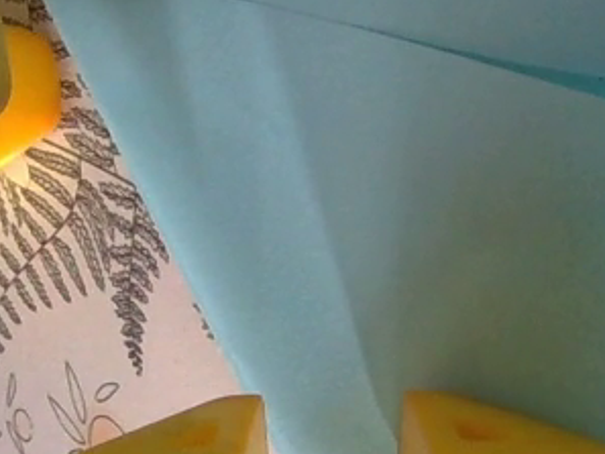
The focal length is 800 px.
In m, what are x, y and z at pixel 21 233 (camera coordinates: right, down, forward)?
(-0.049, 0.001, 0.140)

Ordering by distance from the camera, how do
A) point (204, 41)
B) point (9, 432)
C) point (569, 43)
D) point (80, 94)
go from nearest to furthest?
point (569, 43)
point (204, 41)
point (80, 94)
point (9, 432)

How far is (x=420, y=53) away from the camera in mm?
85

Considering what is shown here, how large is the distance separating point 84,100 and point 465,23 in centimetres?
6.6

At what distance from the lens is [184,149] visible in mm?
109

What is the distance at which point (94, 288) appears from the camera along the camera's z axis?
13.1cm

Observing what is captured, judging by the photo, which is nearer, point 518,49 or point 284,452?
point 518,49

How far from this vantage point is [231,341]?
0.11 meters

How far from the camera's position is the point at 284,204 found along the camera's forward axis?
0.331 ft

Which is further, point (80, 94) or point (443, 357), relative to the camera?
point (80, 94)

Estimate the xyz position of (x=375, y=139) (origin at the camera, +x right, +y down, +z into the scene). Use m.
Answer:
(0.008, -0.010, 0.091)

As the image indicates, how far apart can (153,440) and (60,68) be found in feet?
0.22

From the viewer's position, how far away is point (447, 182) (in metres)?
0.09

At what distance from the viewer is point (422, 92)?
0.09m

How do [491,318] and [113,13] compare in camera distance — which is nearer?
[491,318]

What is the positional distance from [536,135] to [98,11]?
0.07 meters

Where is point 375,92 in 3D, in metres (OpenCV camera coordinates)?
(0.008, -0.015, 0.089)

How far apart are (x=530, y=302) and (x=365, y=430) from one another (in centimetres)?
3.0

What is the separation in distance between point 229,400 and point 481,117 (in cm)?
4.1

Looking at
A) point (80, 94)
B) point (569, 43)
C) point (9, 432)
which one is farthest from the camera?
point (9, 432)

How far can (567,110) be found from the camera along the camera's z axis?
76mm

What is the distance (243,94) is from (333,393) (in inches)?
1.55

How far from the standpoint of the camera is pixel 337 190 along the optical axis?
96mm
